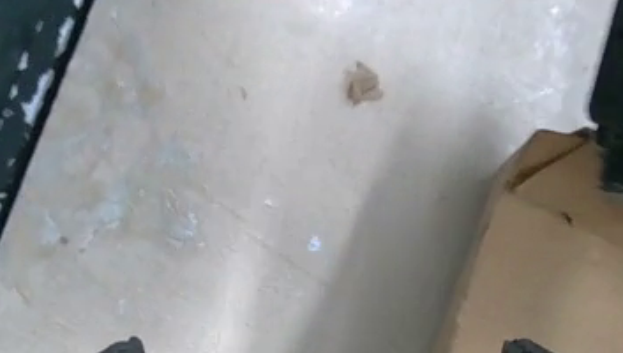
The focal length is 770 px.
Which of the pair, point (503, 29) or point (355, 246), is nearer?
point (355, 246)

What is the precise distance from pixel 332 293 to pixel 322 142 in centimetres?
5.3

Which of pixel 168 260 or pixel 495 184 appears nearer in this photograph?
pixel 168 260

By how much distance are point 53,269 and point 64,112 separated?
0.051 metres

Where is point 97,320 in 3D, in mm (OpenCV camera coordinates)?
(-69, 46, 247)

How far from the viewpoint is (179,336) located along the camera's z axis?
0.251 metres

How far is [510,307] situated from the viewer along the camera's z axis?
0.271 m

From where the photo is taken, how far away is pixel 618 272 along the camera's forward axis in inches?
10.93

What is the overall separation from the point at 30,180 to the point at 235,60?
0.078 metres

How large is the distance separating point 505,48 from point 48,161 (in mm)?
167

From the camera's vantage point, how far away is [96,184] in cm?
25.2

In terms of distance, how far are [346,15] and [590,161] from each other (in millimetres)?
99

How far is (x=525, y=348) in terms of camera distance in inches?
5.34

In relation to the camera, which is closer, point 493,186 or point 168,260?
point 168,260

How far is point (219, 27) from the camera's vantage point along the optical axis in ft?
0.874

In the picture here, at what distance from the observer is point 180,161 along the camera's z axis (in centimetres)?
25.8

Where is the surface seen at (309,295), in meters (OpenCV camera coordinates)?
(0.000, 0.041, 0.261)

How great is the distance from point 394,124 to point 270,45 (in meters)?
0.052

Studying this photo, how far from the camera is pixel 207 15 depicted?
0.266m

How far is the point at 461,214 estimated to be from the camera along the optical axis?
27.4 centimetres

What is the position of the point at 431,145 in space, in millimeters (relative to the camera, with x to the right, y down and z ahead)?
(43, -11, 275)
